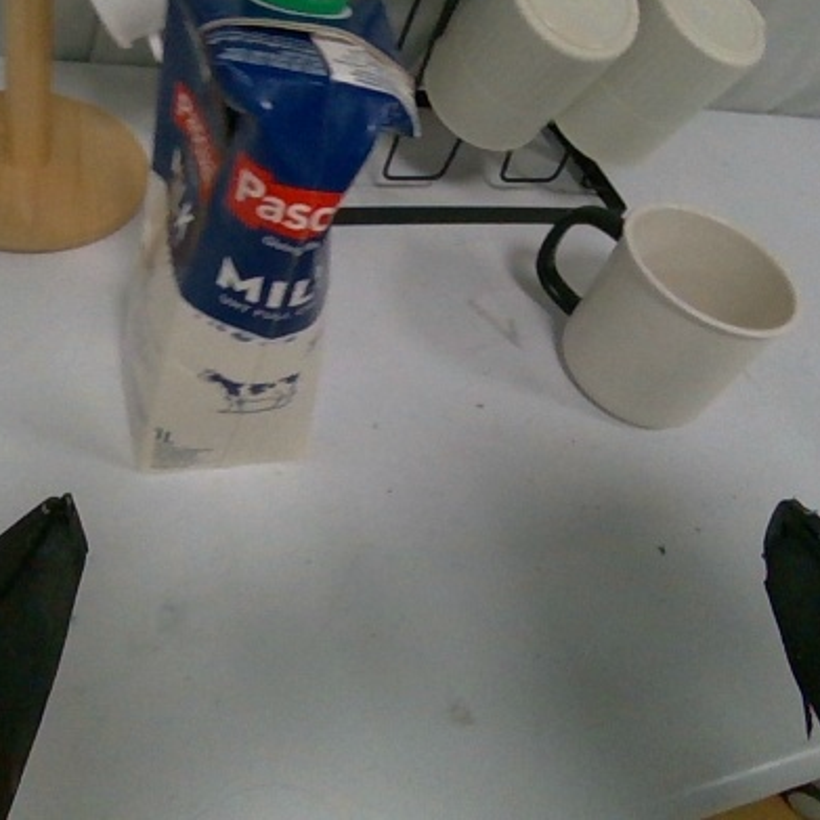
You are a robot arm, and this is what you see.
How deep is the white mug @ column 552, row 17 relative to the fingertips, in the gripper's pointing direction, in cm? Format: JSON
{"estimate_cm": 33.7}
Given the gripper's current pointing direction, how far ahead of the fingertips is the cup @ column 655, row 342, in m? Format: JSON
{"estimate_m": 0.258}
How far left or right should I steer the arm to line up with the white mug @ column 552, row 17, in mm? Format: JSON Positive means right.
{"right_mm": 96}
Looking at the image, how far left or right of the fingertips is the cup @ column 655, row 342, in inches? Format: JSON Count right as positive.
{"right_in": 5.7}
